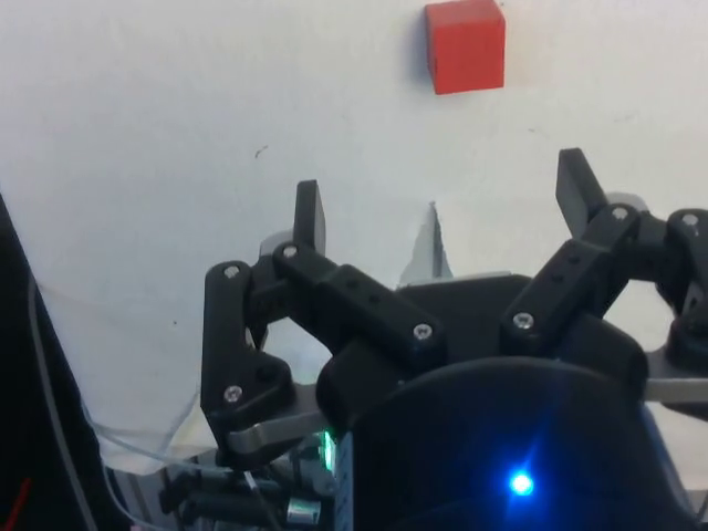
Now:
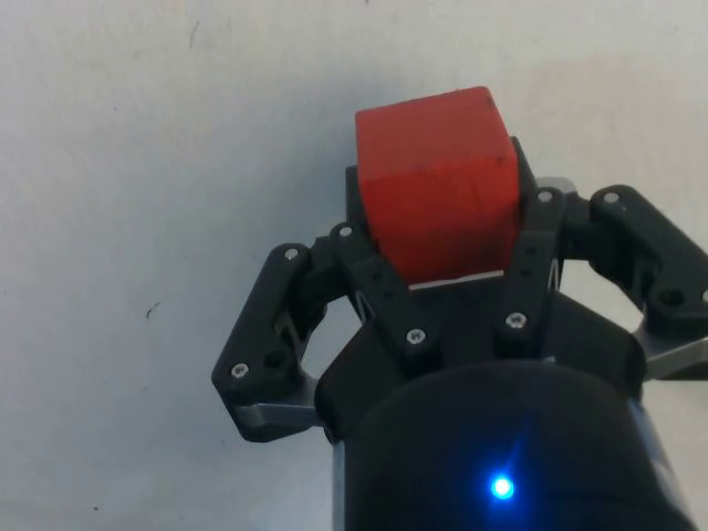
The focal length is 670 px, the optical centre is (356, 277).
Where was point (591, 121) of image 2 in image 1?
[591, 40]
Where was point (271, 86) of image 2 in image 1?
out of view
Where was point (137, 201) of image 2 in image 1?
[272, 62]
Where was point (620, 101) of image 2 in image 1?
[612, 28]
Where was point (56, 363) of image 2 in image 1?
[180, 187]
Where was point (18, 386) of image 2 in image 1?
[145, 204]
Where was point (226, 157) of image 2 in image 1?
[341, 35]
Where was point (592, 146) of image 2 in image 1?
[590, 59]
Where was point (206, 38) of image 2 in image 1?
out of view
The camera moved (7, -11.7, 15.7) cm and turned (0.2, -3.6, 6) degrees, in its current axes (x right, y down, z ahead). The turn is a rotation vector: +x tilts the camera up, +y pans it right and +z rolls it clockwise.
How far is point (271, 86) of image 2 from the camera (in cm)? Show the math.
Same point in image 1: out of view, so can't triangulate
Depth by eye ~ 33.2 cm
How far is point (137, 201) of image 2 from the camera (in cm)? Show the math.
Same point in image 1: (272, 62)
Lens distortion: small
With the camera's turn undone = (272, 62) rotated by (-0.2, 3.6, -6) degrees = (293, 74)
Shift in x = 293 - 137 = 156 px
Pixels from centre = 293 - 356 = -63 px
Depth = (focal length * move right - pixels from centre * move ahead) / shift = (670 * 7 - (-63) * 15.7) / 156 = (4690 - (-989.1)) / 156 = 5679.1 / 156 = 36.4 cm
